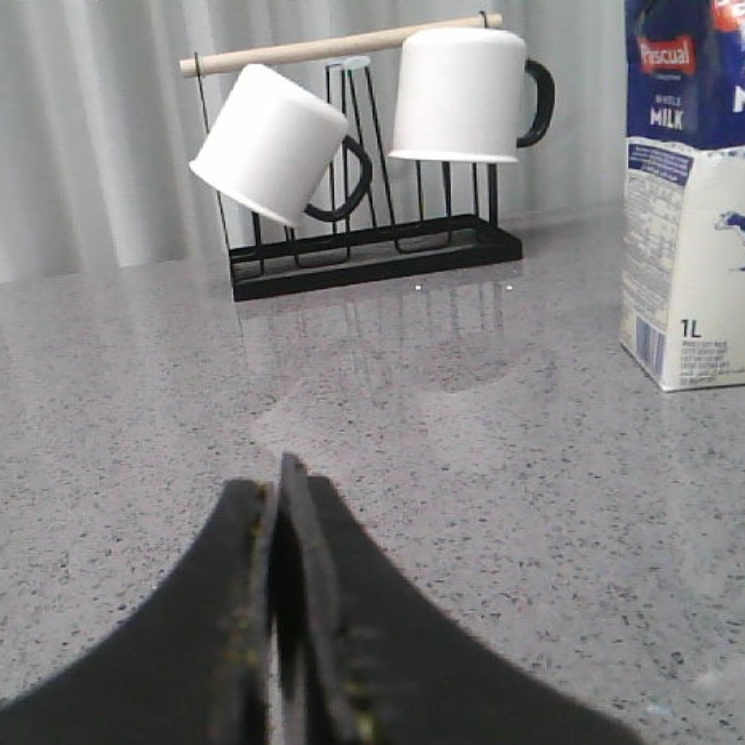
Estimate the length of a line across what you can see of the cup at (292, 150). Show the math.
True size ~ 8.7 cm
Edges: (257, 211), (322, 99)
Apparent size = sqrt((322 - 257)**2 + (211 - 99)**2) = 129 px
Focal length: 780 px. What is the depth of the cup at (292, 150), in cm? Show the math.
Distance from the camera = focal length * true size / apparent size = 780 * 8.7 / 129 = 52.6 cm
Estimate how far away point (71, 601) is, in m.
0.275
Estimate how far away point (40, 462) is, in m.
0.385
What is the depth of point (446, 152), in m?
0.548
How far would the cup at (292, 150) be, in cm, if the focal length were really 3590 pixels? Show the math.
Distance from the camera = focal length * true size / apparent size = 3590 * 8.7 / 129 = 242.1 cm
